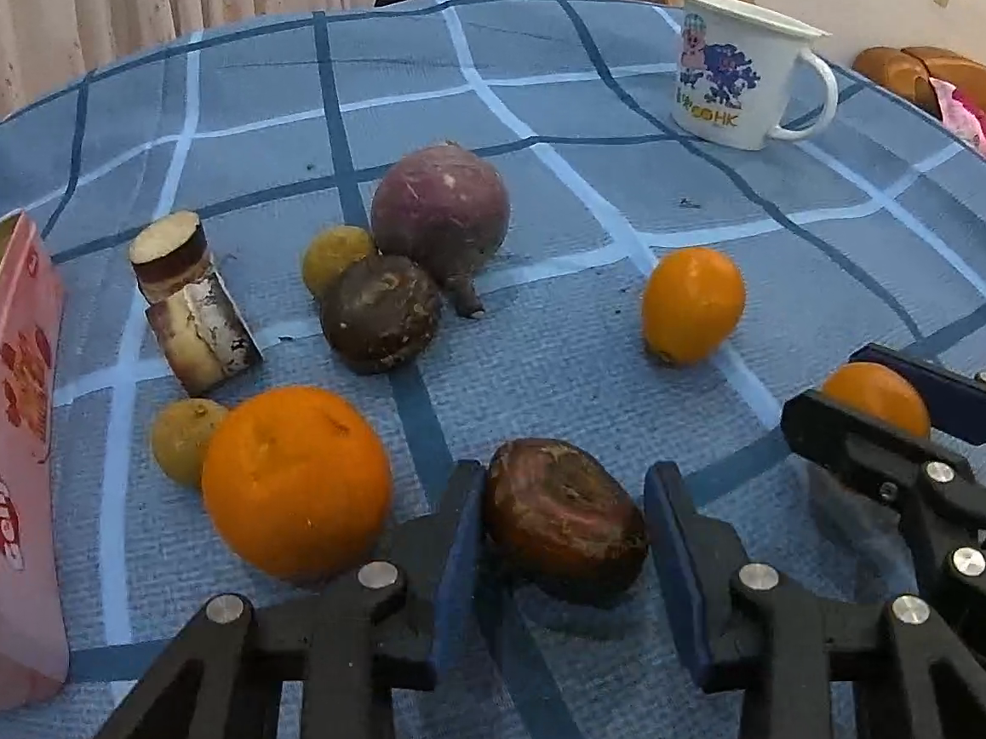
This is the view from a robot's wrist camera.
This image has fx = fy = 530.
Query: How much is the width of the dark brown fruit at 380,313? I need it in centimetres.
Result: 3.6
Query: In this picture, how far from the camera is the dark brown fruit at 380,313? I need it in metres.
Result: 0.147
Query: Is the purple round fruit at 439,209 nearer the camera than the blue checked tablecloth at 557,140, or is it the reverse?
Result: purple round fruit
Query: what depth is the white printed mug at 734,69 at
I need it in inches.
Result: 11.1
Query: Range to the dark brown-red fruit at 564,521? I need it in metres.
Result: 0.101
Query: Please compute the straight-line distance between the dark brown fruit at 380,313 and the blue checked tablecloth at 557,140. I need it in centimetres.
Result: 18.0
